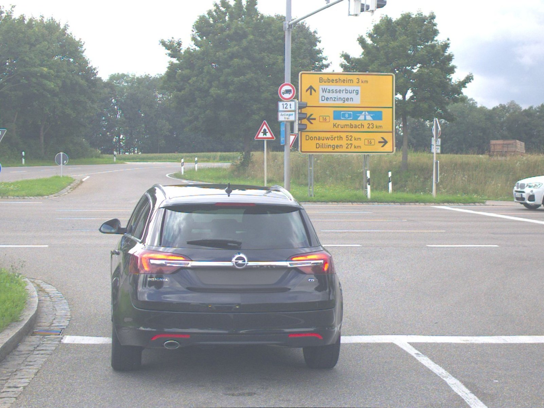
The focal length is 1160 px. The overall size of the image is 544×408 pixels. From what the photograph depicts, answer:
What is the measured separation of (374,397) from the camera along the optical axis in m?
8.45

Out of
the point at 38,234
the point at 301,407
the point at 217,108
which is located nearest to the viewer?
the point at 301,407

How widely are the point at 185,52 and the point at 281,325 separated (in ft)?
208

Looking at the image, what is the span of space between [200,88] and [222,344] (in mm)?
61276

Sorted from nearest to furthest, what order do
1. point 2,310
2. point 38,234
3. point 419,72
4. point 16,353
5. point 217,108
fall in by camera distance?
point 16,353 → point 2,310 → point 38,234 → point 419,72 → point 217,108

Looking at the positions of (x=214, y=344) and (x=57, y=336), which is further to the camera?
(x=57, y=336)

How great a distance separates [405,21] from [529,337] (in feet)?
155

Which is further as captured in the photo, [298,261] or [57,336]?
[57,336]

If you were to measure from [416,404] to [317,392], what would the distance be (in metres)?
0.86

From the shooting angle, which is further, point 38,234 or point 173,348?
point 38,234

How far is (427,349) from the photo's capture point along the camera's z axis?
1046 cm

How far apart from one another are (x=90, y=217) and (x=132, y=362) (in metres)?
20.8

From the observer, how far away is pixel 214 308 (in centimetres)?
817

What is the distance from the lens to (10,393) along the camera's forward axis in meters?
8.32

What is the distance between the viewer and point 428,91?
5617cm

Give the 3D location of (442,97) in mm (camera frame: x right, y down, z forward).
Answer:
(8285, -5109, 56400)

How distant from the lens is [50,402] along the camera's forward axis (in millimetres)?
7931

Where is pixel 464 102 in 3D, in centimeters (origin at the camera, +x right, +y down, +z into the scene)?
(969, -508, 5840)

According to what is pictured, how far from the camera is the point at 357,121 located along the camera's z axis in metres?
40.5

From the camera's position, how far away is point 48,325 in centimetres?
1196

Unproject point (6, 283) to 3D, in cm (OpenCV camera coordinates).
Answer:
(-313, 94, 1379)

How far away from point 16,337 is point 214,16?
205ft

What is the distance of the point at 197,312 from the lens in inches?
328
